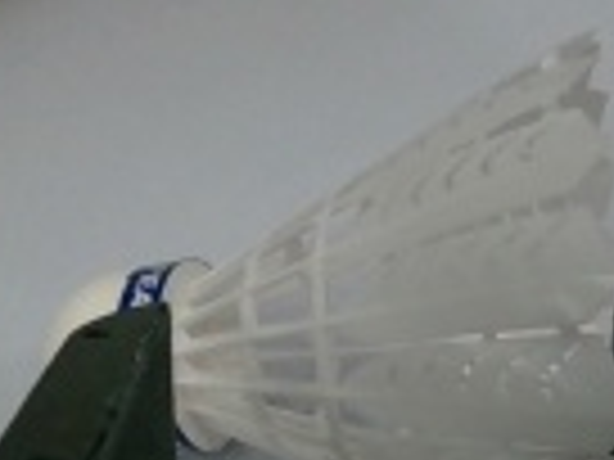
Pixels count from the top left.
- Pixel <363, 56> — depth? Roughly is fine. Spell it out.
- eight inches
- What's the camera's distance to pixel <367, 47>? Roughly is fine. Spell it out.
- eight inches
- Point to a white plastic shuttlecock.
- <417, 340>
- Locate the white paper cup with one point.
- not in frame
